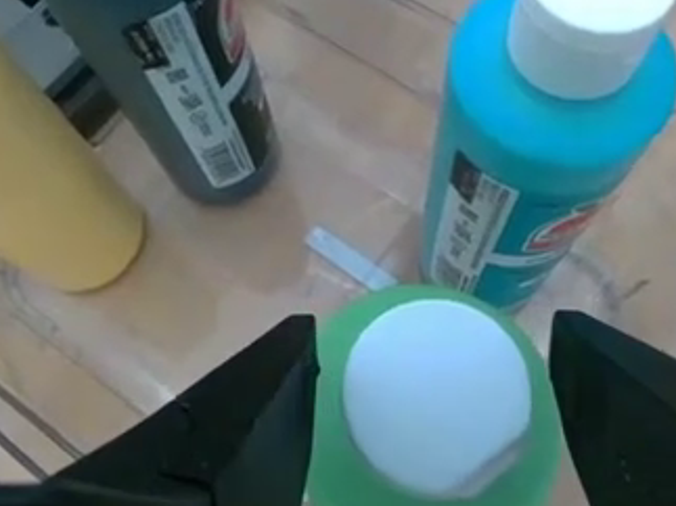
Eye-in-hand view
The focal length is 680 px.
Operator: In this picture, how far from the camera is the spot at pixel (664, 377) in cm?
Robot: about 7.9 cm
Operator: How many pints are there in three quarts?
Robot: Six pints
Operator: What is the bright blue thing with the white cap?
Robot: A plastic bottle, probably of paint
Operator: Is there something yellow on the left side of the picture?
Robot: Yes, there is a yellow bottle-like container on the left.
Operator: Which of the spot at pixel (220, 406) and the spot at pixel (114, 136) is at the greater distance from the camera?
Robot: the spot at pixel (114, 136)
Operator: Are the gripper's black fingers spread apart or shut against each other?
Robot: The gripper is open, with its fingers spread to either side of the green bottle.
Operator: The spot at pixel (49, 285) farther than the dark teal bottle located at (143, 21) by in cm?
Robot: about 11.0 cm
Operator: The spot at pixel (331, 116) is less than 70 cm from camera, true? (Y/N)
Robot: Y
